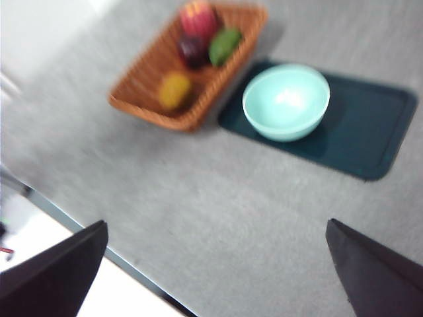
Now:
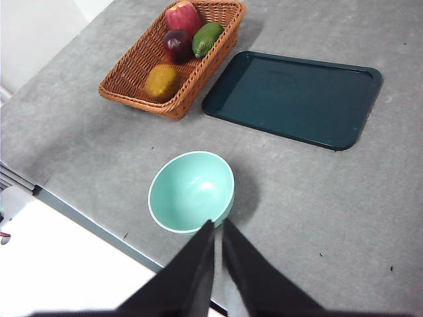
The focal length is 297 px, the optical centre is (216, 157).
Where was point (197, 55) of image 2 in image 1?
[214, 64]
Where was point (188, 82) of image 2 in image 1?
[204, 94]
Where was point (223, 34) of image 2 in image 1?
[243, 42]
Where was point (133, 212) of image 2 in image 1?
[144, 235]
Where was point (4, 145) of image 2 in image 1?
[8, 150]
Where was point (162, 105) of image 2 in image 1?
[176, 119]
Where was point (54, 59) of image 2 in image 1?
[60, 56]
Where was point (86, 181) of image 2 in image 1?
[95, 196]
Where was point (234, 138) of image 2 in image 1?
[253, 158]
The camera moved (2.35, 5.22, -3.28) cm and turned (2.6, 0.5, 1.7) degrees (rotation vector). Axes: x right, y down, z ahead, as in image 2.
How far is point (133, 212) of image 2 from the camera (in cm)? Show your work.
In image 1: (144, 235)
Lens distortion: small
With the camera's turn undone = (144, 235) rotated by (-2.6, -0.5, -1.7) degrees = (143, 252)
Shift in y = 252 − 212 = 40 px
Pixels from centre = 252 − 157 = 95 px
Depth = (focal length × move down − pixels from centre × move ahead) ÷ shift = (297 × 5.22 − 95 × (-3.28)) ÷ 40 = (1550.34 − (-311.6)) ÷ 40 = 1861.94 ÷ 40 = 46.5 cm
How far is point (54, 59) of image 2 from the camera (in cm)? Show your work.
In image 1: (60, 56)
Lens distortion: small
With the camera's turn undone = (60, 56) rotated by (-2.6, -0.5, -1.7) degrees = (56, 75)
Shift in y = 75 − 59 = 16 px
Pixels from centre = 75 − 157 = -82 px
Depth = (focal length × move down − pixels from centre × move ahead) ÷ shift = (297 × 5.22 − (-82) × (-3.28)) ÷ 16 = (1550.34 − 268.96) ÷ 16 = 1281.38 ÷ 16 = 80.1 cm
